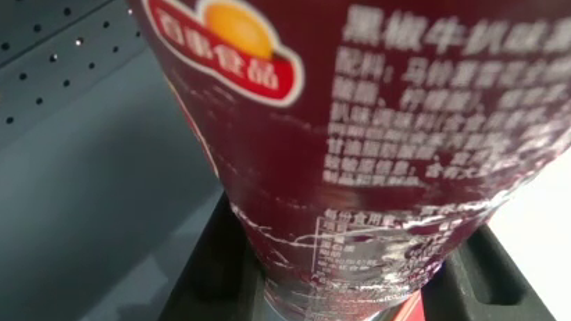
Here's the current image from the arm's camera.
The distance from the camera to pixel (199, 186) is 318 millimeters.
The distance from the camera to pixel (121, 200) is 310 millimeters.
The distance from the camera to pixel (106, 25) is 368 millimeters.
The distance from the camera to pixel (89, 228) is 296 millimeters.
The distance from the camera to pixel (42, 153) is 337 millimeters.
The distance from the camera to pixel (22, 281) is 272 millimeters.
